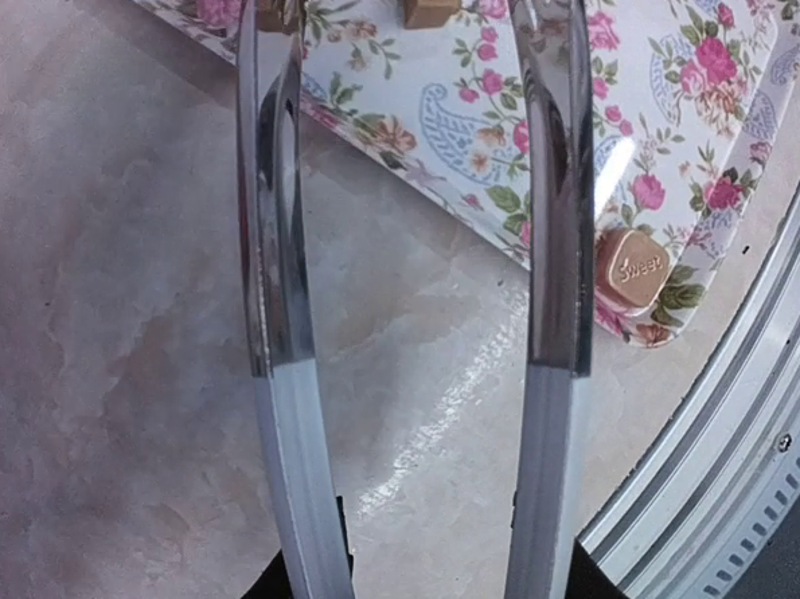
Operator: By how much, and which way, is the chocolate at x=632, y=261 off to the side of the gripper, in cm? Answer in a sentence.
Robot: To be in line with the chocolate at x=632, y=261, the fingertips should slide 7.4 cm right.
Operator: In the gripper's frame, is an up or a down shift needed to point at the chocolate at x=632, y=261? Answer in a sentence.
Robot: To aim directly at the chocolate at x=632, y=261, the end effector must shift, in its own frame, up.
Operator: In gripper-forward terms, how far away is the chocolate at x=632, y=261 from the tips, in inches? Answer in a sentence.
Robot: Measured along the approach axis, the fingertips are short of the chocolate at x=632, y=261 by 3.3 in.
